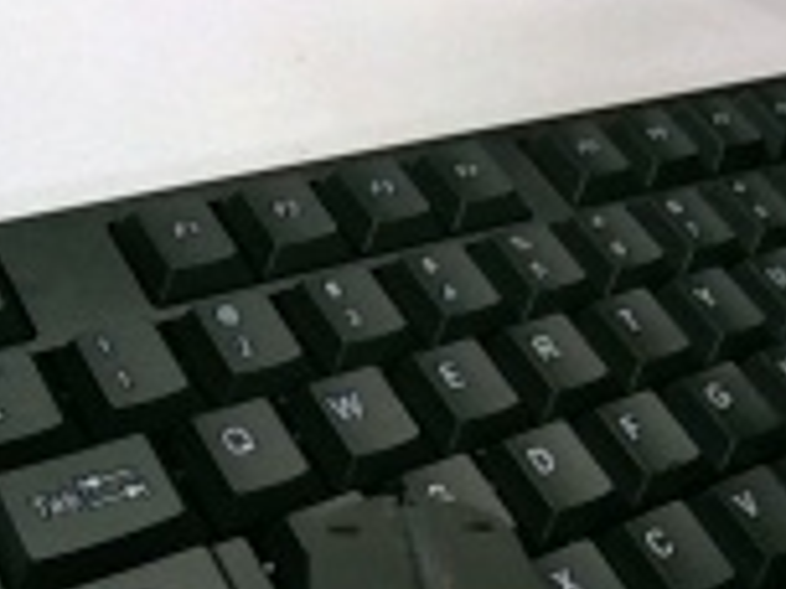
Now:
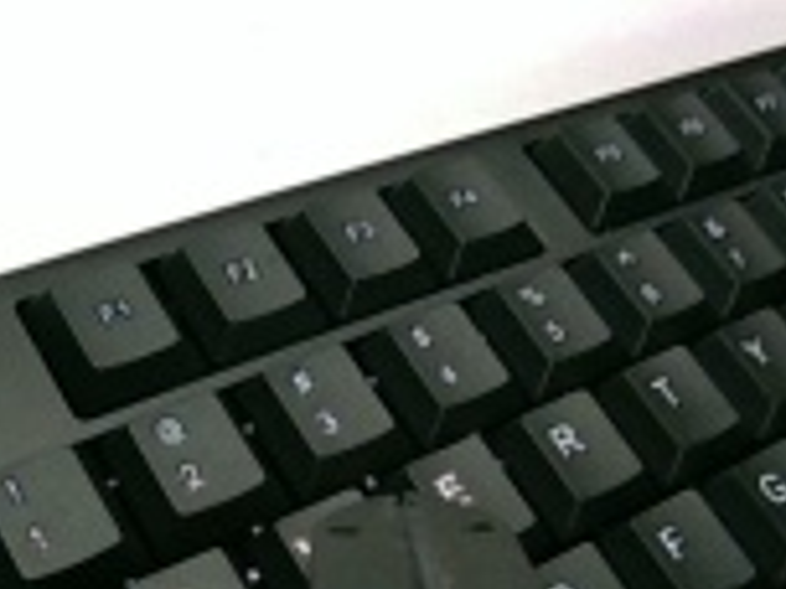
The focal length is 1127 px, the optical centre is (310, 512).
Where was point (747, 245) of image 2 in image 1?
[701, 220]
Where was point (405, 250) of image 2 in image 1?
[418, 203]
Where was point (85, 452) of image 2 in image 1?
[162, 327]
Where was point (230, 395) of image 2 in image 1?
[277, 298]
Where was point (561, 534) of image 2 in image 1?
[539, 415]
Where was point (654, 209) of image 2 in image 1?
[626, 192]
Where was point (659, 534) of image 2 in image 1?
[620, 419]
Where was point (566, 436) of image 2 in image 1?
[546, 344]
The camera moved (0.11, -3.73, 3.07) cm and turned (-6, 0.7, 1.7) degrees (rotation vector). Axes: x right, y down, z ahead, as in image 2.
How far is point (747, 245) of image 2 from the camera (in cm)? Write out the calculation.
In image 1: (701, 220)
Lens distortion: small
Corrected for the turn = (701, 220) rotated by (6, -0.7, -1.7) degrees = (688, 80)
Parallax in y = 80 - 245 = -165 px
Pixels from centre = 80 - 512 = -432 px
Depth = (focal length * move down - pixels from centre * move ahead) / parallax = (1127 * (-3.73) - (-432) * 3.07) / (-165) = (-4203.71 - (-1326.24)) / (-165) = -2877.47 / (-165) = 17.4 cm
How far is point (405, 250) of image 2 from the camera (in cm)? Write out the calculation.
In image 1: (418, 203)
Lens distortion: small
Corrected for the turn = (418, 203) rotated by (6, -0.7, -1.7) degrees = (396, 69)
Parallax in y = 69 - 250 = -181 px
Pixels from centre = 69 - 512 = -443 px
Depth = (focal length * move down - pixels from centre * move ahead) / parallax = (1127 * (-3.73) - (-443) * 3.07) / (-181) = (-4203.71 - (-1360.01)) / (-181) = -2843.7 / (-181) = 15.7 cm
